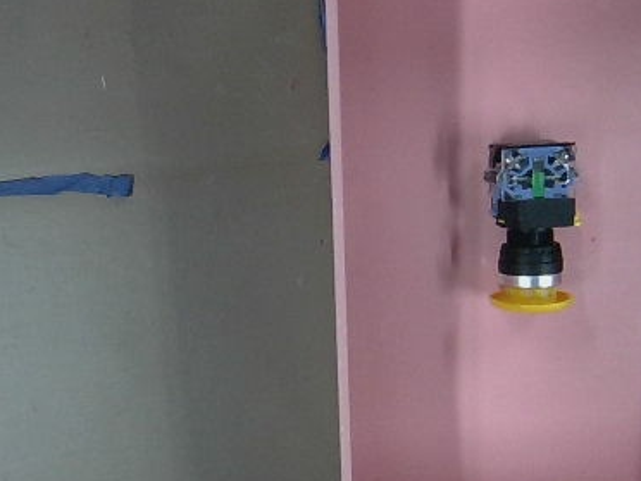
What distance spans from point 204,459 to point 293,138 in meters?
0.178

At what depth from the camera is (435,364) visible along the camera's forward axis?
16.47 inches

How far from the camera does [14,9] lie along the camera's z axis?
0.376 meters

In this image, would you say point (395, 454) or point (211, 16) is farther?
point (395, 454)

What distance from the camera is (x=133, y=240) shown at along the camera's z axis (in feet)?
1.312

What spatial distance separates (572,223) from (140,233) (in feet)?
0.677

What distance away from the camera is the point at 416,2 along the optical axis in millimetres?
385

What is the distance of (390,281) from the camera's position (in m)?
0.409

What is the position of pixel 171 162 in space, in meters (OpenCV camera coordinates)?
(-0.074, -0.038, 0.393)

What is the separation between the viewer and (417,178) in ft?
1.312

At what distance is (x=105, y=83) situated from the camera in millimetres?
384

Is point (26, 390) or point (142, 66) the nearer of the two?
point (142, 66)

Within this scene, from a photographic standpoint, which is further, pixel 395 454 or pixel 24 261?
pixel 395 454

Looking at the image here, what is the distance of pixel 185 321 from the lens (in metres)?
0.409

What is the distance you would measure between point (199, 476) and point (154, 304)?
100 mm

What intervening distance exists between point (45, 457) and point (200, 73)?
0.222 m

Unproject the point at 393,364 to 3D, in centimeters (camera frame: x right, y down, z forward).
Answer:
(3.8, 6.4, 41.7)

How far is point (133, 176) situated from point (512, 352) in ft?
0.698

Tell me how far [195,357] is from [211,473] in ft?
0.219

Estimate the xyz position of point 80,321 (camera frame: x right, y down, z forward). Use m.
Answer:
(-0.125, 0.042, 0.406)

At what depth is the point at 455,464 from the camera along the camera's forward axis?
1.412 ft
